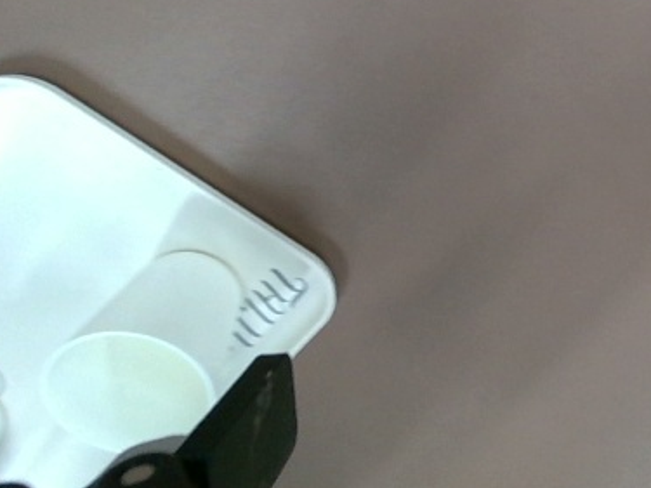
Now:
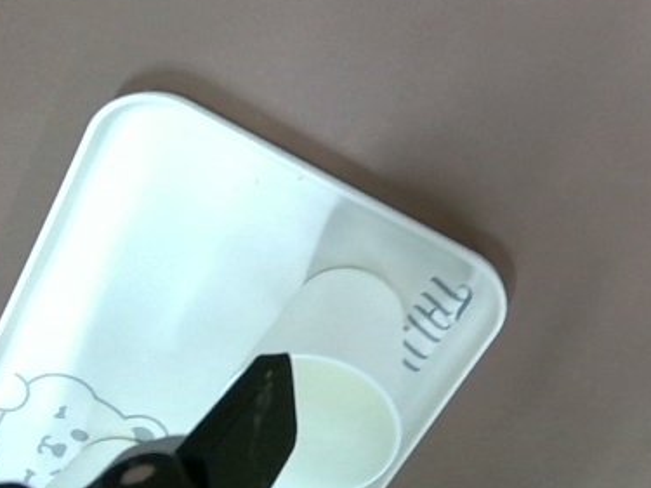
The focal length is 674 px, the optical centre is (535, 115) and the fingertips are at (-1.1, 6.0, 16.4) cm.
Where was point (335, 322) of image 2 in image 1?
[177, 297]
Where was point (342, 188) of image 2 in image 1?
[197, 184]
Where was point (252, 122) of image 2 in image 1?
[117, 114]
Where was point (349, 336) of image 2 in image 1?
[187, 311]
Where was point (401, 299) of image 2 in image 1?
[241, 284]
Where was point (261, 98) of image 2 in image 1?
[128, 94]
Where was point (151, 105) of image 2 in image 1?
[17, 88]
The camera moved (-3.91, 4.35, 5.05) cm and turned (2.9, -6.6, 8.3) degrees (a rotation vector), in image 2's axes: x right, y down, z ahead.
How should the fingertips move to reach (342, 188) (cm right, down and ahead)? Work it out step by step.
In image 1: (197, 184)
Lens distortion: small
Corrected for the turn = (197, 184) rotated by (-2.9, 6.6, -8.3) degrees = (302, 255)
Parallax in y = 255 - 188 = 67 px
Pixels from centre = 255 - 115 = 140 px
Depth = (focal length * move down - pixels from centre * move ahead) / parallax = (674 * 4.35 - 140 * 5.05) / 67 = (2931.9 - 707) / 67 = 2224.9 / 67 = 33.2 cm
Right of the camera = (x - centre x) * depth / focal length = (342 - 535) * 33.2 / 674 = -9.5 cm
Down from the camera = (y - centre y) * depth / focal length = (188 - 115) * 33.2 / 674 = 3.6 cm
From the fingertips = (right, down, depth) - fingertips = (-9.5, 3.6, 33.2) - (-1.1, 6.0, 16.4) = (-8.4, -2.4, 16.8) cm
Between the fingers? no
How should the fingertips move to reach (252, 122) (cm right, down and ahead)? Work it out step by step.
In image 1: (117, 114)
Lens distortion: small
Corrected for the turn = (117, 114) rotated by (-2.9, 6.6, -8.3) degrees = (223, 199)
Parallax in y = 199 - 122 = 77 px
Pixels from centre = 199 - 115 = 84 px
Depth = (focal length * move down - pixels from centre * move ahead) / parallax = (674 * 4.35 - 84 * 5.05) / 77 = (2931.9 - 424.2) / 77 = 2507.7 / 77 = 32.6 cm
Right of the camera = (x - centre x) * depth / focal length = (252 - 535) * 32.6 / 674 = -13.7 cm
Down from the camera = (y - centre y) * depth / focal length = (122 - 115) * 32.6 / 674 = 0.3 cm
From the fingertips = (right, down, depth) - fingertips = (-13.7, 0.3, 32.6) - (-1.1, 6.0, 16.4) = (-12.6, -5.7, 16.2) cm
Between the fingers? no
